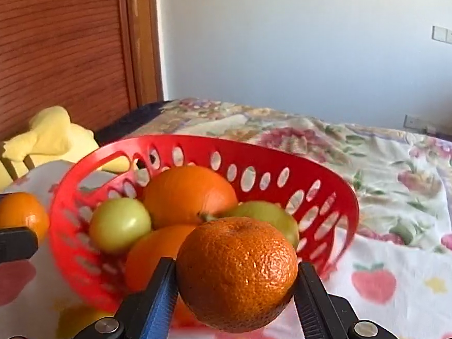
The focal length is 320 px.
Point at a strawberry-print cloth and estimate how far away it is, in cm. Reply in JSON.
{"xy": [425, 268], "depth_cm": 28.4}
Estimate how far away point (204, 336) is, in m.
0.236
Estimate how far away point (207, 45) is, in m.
2.079
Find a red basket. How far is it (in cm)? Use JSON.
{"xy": [314, 193], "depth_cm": 28.5}
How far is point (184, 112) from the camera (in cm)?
133.2
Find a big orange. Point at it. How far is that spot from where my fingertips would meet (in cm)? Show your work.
Where the fingertips would meet: at (238, 270), depth: about 12.9 cm
Big orange: at (236, 264), depth: about 9.9 cm
Forward = object depth - fingertip depth = 9.9 - 12.9 = -3.0 cm
Right of the fingertips: about -0.1 cm
Down from the fingertips: about -1.1 cm
Distance = sqrt(forward^2 + right^2 + down^2) = sqrt((-3.0)^2 + (-0.1)^2 + (-1.1)^2) = 3.2 cm
